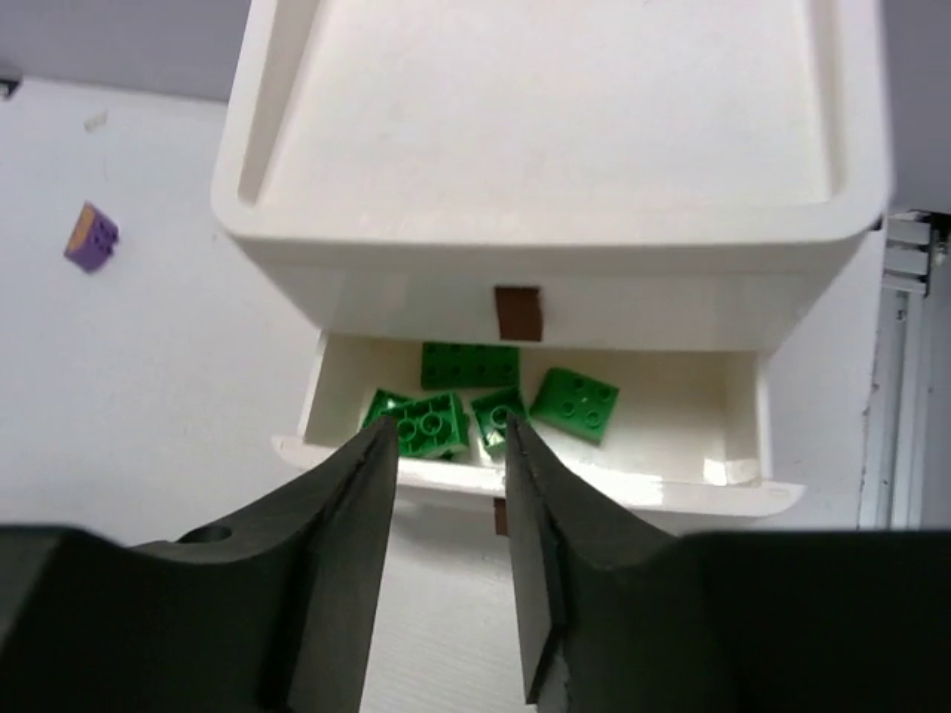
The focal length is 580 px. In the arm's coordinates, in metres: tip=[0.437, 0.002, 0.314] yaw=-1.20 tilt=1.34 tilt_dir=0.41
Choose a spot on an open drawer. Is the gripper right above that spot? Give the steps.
Open drawer: pixel (669, 424)
Going straight down, the gripper lands at: (538, 567)
Gap right in the picture ~ 0.088 m
Gap up in the picture ~ 0.071 m
Picture right, in the arm's axes = (cos(yaw), sin(yaw)) = (cos(-1.20), sin(-1.20)) = (0.362, -0.932)
Picture up, in the arm's axes = (-sin(yaw), cos(yaw)) = (0.932, 0.362)
Move = gap right * picture right + gap up * picture up = 0.088 * (0.362, -0.932) + 0.071 * (0.932, 0.362) = (0.098, -0.056) m
New position = tip + move = (0.437, 0.002) + (0.098, -0.056) = (0.535, -0.054) m
Length of the move = sqrt(0.098**2 + (-0.056)**2) = 0.113 m
Lined up (within 0.02 m)? 0.113 >= 0.02, so no
